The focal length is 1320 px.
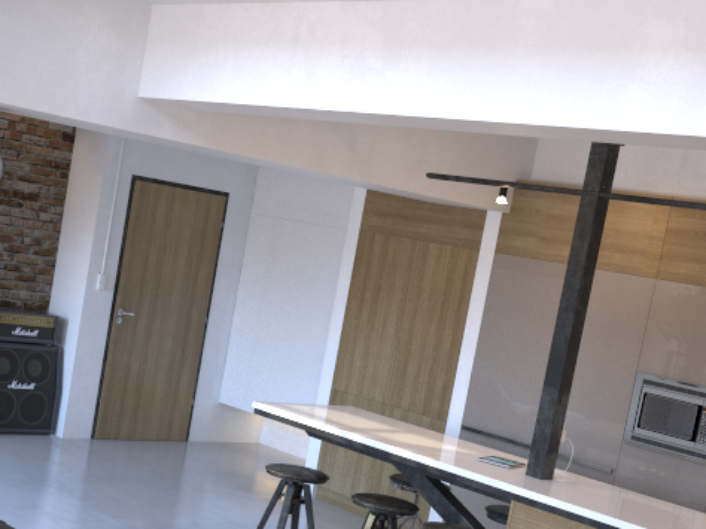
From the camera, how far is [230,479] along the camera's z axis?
32.1 ft

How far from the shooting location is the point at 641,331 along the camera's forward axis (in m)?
7.91

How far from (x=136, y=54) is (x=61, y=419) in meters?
4.52

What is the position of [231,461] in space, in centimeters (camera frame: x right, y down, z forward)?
(-98, 159, 1055)

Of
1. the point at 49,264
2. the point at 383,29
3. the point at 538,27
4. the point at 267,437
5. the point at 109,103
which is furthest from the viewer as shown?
the point at 267,437

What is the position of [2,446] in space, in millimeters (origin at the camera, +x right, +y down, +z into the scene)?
(-2567, 1323, 9443)

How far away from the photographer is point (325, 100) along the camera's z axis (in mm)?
5591

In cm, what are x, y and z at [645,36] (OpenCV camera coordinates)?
(96, -75, 456)

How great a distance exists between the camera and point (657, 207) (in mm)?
7940

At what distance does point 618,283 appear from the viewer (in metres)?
8.06

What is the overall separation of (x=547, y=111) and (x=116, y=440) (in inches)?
260

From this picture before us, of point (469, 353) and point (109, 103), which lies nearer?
point (109, 103)

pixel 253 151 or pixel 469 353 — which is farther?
pixel 469 353

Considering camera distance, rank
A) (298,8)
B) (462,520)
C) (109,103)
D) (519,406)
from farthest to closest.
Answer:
(519,406)
(462,520)
(109,103)
(298,8)

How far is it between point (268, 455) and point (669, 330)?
14.4 feet

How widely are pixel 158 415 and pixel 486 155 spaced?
3910 mm

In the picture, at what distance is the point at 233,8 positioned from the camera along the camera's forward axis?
19.9ft

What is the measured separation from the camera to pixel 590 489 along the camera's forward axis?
21.5 feet

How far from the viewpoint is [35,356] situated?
10.1 m

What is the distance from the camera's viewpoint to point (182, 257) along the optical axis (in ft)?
35.4

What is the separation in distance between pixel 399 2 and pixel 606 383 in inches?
136

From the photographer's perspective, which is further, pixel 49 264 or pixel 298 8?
pixel 49 264

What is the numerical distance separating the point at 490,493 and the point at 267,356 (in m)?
4.41
